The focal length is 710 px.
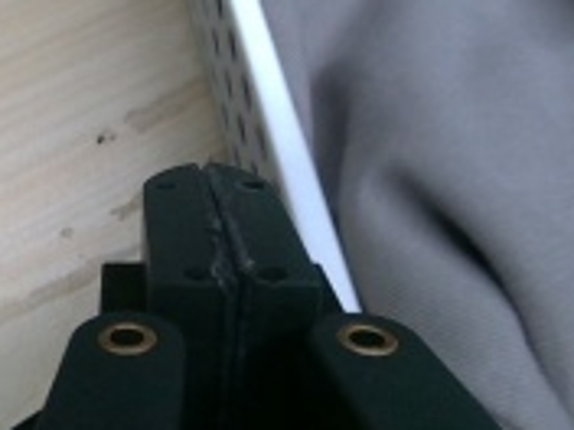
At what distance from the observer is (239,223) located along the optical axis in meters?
0.09

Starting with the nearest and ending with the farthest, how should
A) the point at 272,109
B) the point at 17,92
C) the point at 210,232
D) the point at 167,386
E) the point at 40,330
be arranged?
the point at 167,386 → the point at 210,232 → the point at 272,109 → the point at 40,330 → the point at 17,92

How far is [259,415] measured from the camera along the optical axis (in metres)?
0.08

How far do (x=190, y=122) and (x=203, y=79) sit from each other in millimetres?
17

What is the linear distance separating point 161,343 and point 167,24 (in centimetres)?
17.4

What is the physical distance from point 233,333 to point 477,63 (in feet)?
0.50

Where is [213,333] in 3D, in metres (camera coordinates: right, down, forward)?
(-0.008, 0.013, 0.080)

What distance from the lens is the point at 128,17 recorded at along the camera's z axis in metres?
0.22

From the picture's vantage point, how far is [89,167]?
0.20m

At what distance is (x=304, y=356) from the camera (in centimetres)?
7.6

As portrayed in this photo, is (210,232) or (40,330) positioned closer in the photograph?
(210,232)

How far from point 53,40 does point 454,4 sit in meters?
0.12

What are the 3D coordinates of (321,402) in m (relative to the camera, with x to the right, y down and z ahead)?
(0.003, 0.018, 0.072)

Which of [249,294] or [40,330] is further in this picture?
[40,330]

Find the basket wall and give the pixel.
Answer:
(233,63)

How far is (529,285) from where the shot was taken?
0.17 m

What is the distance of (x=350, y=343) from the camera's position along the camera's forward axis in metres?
0.07

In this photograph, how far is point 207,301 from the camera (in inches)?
3.11
